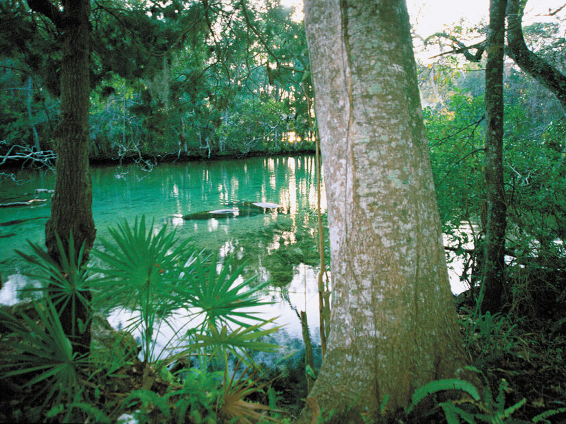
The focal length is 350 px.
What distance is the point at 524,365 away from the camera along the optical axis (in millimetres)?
2389

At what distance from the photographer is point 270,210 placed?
32.6 feet

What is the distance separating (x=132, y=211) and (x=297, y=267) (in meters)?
6.43

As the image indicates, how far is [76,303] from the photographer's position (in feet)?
9.56

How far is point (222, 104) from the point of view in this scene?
183 inches

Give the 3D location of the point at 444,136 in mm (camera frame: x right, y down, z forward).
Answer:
(1956, -909, 4212)

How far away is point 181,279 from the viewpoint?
200cm

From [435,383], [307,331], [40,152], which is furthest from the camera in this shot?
[40,152]

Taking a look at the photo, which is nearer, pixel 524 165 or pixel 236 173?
pixel 524 165

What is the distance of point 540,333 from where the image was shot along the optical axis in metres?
2.89

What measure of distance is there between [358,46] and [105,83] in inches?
163

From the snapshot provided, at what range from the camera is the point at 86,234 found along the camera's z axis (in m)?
2.87

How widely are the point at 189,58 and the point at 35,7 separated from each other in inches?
102

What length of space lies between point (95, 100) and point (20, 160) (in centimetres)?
1242

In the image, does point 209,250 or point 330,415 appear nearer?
point 330,415

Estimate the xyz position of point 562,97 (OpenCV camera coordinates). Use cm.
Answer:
(298, -123, 369)

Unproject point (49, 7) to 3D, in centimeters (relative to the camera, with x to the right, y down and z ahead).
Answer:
(-191, -167, 292)

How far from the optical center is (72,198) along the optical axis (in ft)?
9.26

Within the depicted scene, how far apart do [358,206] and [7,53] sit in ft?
14.3

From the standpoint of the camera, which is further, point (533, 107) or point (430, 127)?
point (533, 107)

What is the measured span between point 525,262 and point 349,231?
8.03ft

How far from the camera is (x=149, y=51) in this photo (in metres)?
4.36

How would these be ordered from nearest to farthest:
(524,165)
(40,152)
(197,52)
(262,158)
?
(524,165) < (197,52) < (40,152) < (262,158)
